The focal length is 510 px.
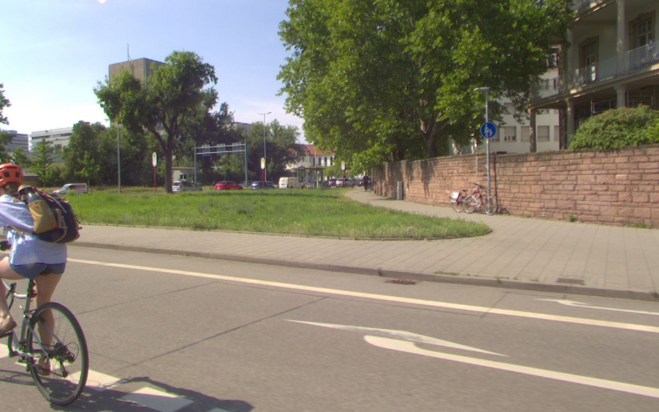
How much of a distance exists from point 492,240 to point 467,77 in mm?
11861

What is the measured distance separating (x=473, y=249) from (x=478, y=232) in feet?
7.51

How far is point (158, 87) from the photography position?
37.3 meters

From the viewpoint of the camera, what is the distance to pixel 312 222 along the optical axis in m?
14.8

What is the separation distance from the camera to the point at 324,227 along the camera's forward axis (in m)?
13.6

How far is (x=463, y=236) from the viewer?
13045mm

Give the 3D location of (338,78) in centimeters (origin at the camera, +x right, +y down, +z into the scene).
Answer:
(43, -650, 2698)

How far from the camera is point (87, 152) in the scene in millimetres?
67935

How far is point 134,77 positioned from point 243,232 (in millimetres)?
28625

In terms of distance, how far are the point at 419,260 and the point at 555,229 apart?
22.5 feet

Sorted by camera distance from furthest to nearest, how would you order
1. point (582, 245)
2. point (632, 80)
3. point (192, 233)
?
point (632, 80) > point (192, 233) > point (582, 245)

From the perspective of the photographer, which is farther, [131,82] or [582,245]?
[131,82]

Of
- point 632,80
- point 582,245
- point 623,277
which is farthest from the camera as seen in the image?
point 632,80

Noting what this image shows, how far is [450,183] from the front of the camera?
77.8 feet

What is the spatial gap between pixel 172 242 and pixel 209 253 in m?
2.04

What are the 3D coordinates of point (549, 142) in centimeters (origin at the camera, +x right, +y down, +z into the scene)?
(2970, -836, 7216)

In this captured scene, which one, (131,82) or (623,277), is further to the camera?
(131,82)

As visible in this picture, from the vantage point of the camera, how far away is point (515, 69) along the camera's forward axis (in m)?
23.6

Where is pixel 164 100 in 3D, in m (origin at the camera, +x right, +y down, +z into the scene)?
(-12.23, -7.48, 36.69)

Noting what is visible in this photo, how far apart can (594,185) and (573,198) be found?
0.88 meters

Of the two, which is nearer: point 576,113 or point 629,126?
point 629,126

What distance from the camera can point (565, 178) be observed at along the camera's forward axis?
670 inches

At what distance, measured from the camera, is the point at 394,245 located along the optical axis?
1193 cm
